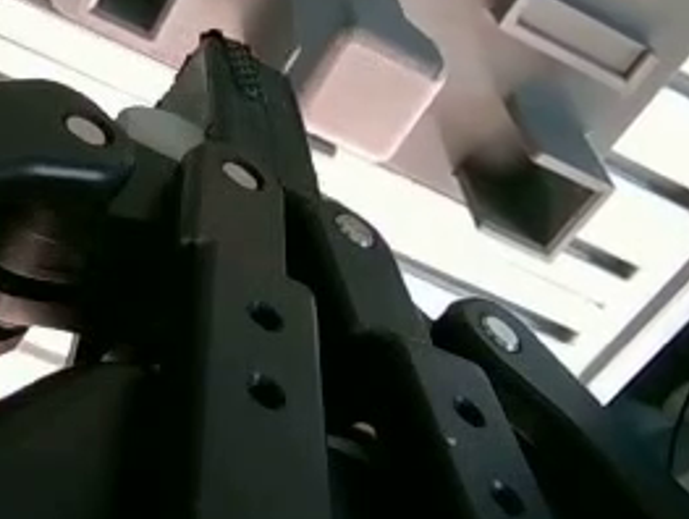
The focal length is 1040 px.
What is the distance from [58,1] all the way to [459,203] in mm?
179

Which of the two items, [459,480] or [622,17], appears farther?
[622,17]

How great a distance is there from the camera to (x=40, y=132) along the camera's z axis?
10.8 cm

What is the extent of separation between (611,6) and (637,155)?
2.84 inches

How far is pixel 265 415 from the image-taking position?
85 millimetres

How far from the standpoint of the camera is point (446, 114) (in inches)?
15.75

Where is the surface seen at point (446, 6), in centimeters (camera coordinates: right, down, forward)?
(3.6, -9.0, 37.3)

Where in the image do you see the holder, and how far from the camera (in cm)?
(370, 61), 22.9 cm

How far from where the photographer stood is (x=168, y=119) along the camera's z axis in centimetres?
13.9

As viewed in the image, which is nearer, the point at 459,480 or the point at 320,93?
the point at 459,480

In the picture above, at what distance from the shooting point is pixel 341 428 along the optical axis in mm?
109

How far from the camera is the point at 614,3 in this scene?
379 mm

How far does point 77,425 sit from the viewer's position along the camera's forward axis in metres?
0.084

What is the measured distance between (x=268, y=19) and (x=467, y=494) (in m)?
0.300

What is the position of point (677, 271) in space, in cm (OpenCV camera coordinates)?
(13.7, 0.4, 46.7)

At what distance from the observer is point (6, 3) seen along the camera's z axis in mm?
358

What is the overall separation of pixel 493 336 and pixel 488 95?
0.926 feet

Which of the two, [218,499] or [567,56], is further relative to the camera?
[567,56]
